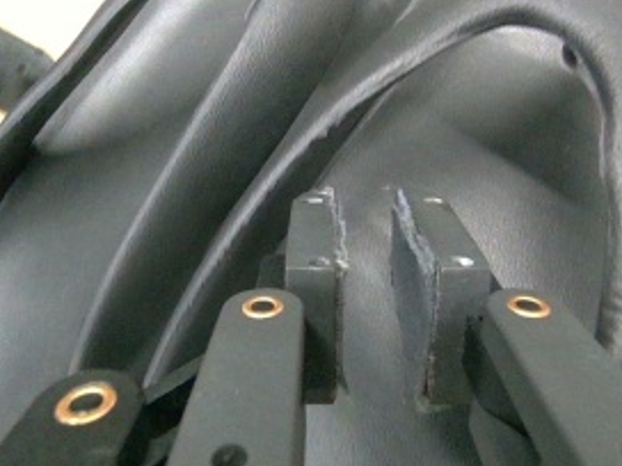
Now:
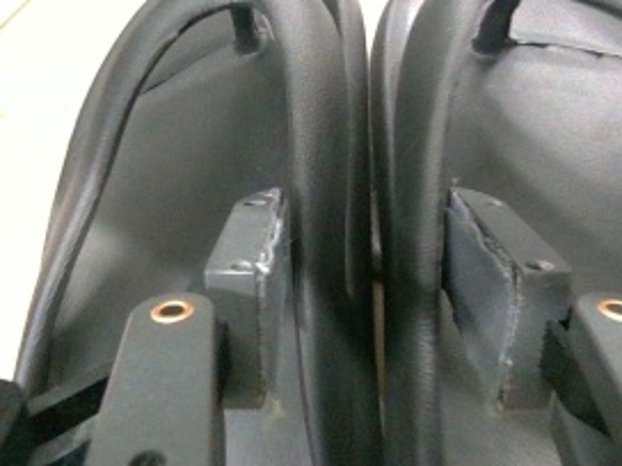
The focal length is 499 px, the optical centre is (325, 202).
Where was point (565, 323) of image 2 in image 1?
on the gripper
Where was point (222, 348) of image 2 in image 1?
on the gripper
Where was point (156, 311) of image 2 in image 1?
on the gripper
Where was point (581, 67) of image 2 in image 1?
out of view
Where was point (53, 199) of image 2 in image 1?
out of view
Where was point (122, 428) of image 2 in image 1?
on the gripper
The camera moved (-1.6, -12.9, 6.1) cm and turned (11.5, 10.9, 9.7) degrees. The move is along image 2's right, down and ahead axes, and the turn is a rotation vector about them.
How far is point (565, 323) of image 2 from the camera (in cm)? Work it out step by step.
Match in image 1: it moves with the camera, so can't triangulate
Depth ≈ 7.2 cm
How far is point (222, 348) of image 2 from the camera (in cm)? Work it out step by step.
Match in image 1: it moves with the camera, so can't triangulate
Depth ≈ 7.0 cm
